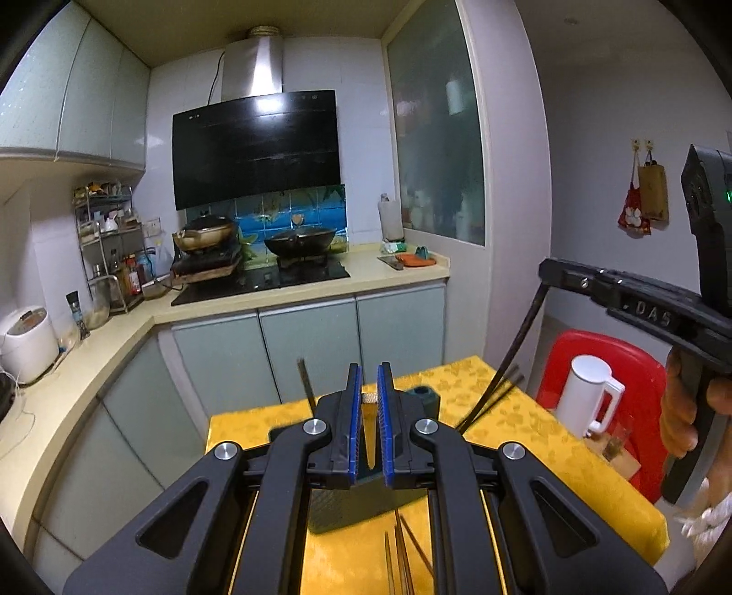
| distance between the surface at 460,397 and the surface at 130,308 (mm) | 1298 |
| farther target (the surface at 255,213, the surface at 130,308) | surface at 255,213 |
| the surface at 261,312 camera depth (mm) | 970 |
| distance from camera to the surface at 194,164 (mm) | 1056 |
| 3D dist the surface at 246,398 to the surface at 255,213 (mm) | 917 |
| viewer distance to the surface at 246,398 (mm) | 1069 |
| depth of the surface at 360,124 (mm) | 1328 |
